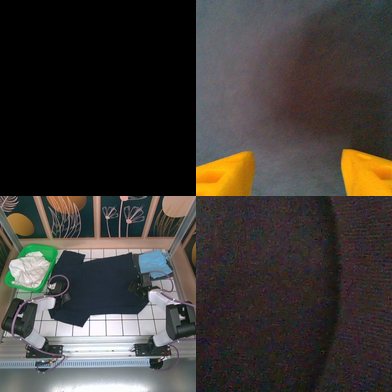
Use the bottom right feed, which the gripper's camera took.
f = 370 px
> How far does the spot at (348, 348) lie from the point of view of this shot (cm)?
approx. 10.4 centimeters
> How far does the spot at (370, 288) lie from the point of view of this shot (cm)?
approx. 10.5 centimeters
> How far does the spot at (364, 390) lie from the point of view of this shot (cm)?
approx. 10.3 centimeters
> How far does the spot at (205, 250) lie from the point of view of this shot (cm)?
approx. 9.7 centimeters
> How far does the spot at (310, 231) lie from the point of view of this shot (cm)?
approx. 10.5 centimeters
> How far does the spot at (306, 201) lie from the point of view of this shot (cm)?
approx. 10.5 centimeters
